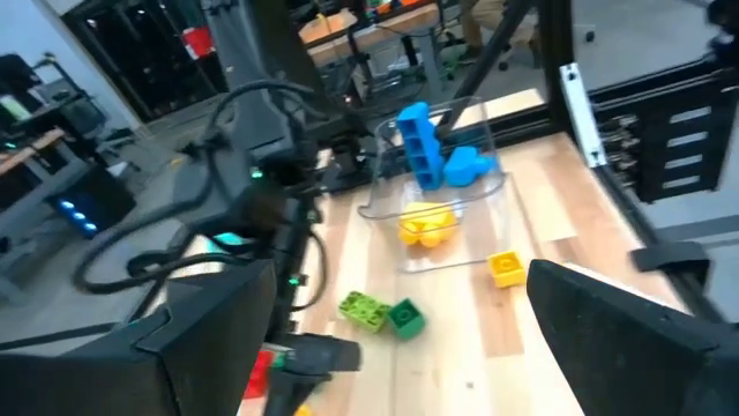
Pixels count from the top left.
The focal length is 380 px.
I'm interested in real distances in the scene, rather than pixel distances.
distance from the spot at x=95, y=205 to the spot at x=340, y=362: 3.90 metres
camera depth of the spot at x=639, y=56: 2.40 metres
depth excess of the spot at x=104, y=179 over the spot at x=340, y=362: 3.15 metres
the spot at x=95, y=205 z-depth: 3.30 metres
less depth (the spot at x=285, y=392 vs the spot at x=56, y=89): the spot at x=285, y=392
distance the spot at x=194, y=157 to the spot at x=56, y=89: 4.84 metres
the spot at x=194, y=157 depth estimate: 0.26 metres
